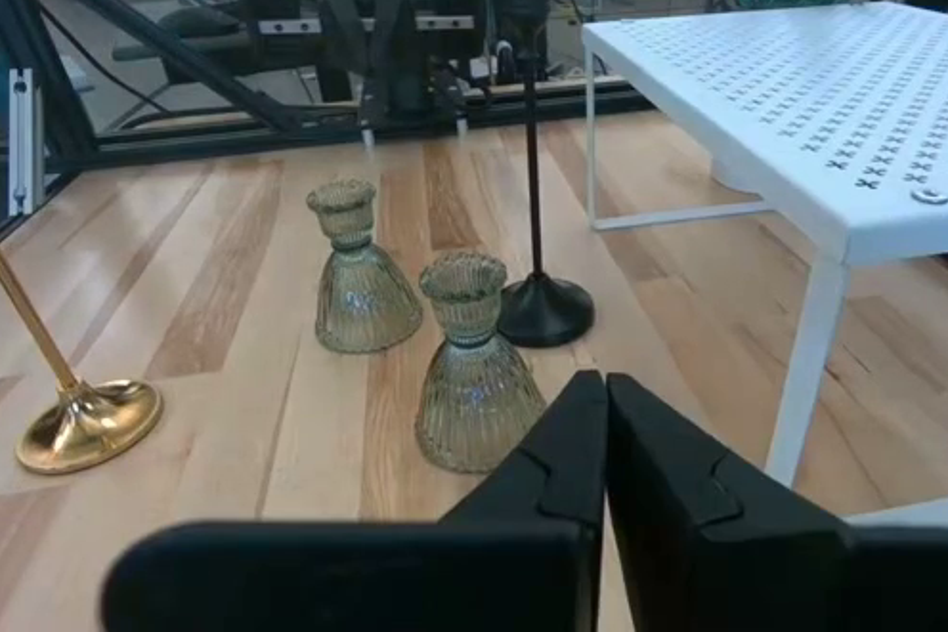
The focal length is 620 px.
- I'm trying to aim at the gold holder located at column 100, row 419 — tell me the sideways and up/down shift.
(1) 24.5 cm to the right; 12.1 cm up (2) 24.5 cm to the right; 12.1 cm down (3) 24.5 cm to the left; 12.1 cm up (4) 24.5 cm to the left; 12.1 cm down
- 4
- Estimate how far the slim black stemmed holder located at column 547, row 317 sits to the left or right of the gripper tips.
- 1.0 cm to the left.
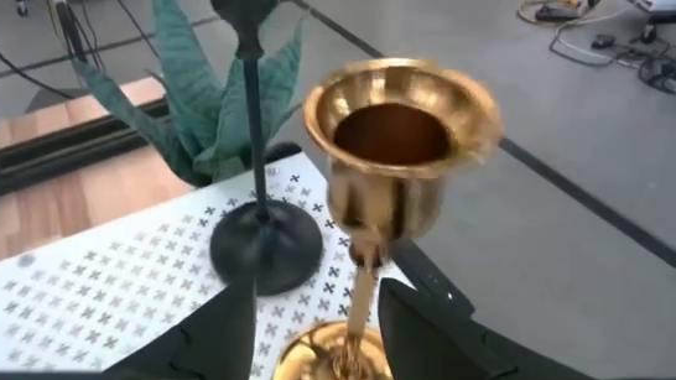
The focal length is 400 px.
- I'm trying to aim at the gold holder located at column 401, row 118 — tell me the sideways and up/down shift.
(1) 1.4 cm to the right; 4.7 cm down (2) 1.4 cm to the right; 4.7 cm up
- 2
- Estimate how far the slim black stemmed holder located at column 268, row 245 sits to the left or right of the gripper tips.
- 1.8 cm to the left.
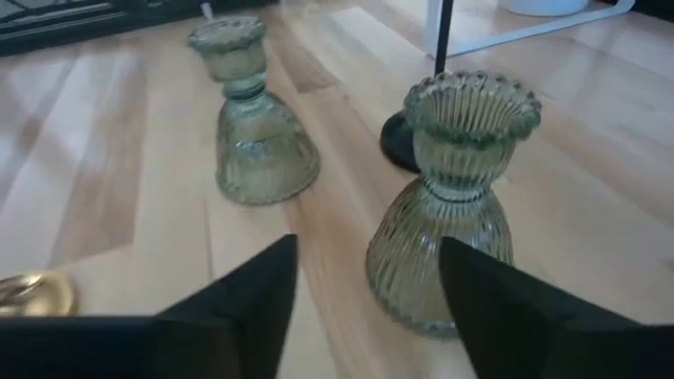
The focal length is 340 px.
- I'm trying to aim at the gold holder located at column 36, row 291 — tell me the sideways and up/down shift.
(1) 16.8 cm to the right; 5.6 cm down (2) 16.8 cm to the right; 5.6 cm up (3) 16.8 cm to the left; 5.6 cm up (4) 16.8 cm to the left; 5.6 cm down
- 4
